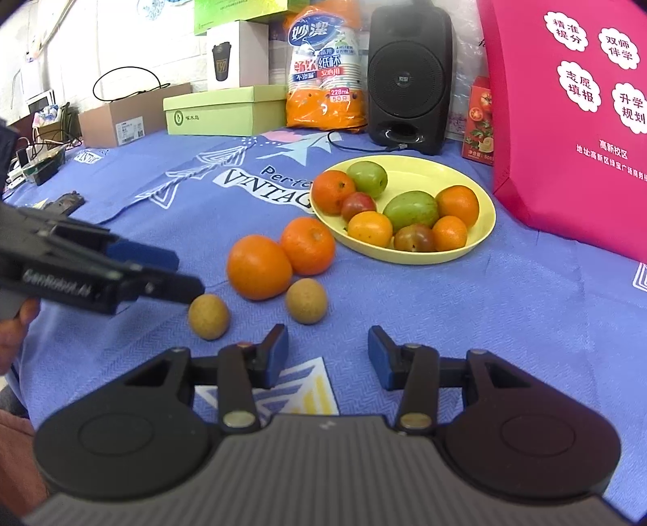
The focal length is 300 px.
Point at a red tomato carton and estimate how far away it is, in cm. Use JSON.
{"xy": [479, 137], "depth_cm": 36.7}
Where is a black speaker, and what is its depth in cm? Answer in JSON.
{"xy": [412, 39], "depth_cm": 32.8}
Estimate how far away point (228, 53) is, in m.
0.475
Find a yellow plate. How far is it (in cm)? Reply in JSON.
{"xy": [407, 172], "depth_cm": 34.8}
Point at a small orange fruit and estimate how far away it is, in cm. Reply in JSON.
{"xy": [306, 242], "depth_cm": 20.2}
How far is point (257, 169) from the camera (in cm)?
37.0
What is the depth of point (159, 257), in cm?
19.7
